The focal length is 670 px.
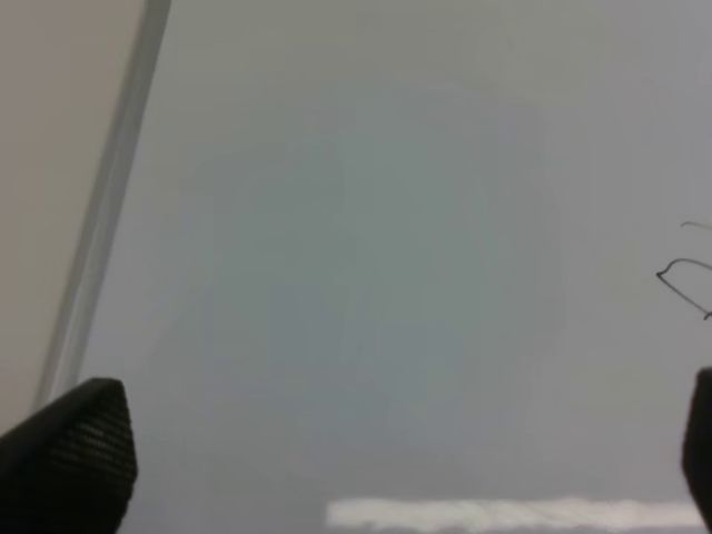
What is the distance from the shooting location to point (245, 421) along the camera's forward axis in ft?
1.122

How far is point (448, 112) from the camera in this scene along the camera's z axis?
446mm

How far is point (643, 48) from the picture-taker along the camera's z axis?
479mm

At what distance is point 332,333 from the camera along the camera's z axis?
0.366 metres

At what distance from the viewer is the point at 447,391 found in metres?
0.350

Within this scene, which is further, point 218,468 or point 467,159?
point 467,159

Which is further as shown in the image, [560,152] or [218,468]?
[560,152]

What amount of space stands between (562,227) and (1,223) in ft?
1.080

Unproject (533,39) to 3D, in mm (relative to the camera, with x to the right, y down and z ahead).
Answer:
(121, -164, 483)

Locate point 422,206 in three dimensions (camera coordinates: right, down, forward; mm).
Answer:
(36, -39, 406)

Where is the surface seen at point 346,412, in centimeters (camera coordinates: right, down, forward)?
(-0.8, 7.2, 34.4)

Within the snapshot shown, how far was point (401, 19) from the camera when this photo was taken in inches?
19.39

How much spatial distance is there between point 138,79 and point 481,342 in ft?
0.967

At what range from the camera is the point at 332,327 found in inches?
14.46

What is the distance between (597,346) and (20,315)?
1.026 feet

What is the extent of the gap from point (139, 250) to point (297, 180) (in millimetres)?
102

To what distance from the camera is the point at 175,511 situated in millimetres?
320

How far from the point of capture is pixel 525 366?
0.357m

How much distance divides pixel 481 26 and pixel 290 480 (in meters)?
0.343

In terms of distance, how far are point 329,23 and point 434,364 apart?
0.270 meters
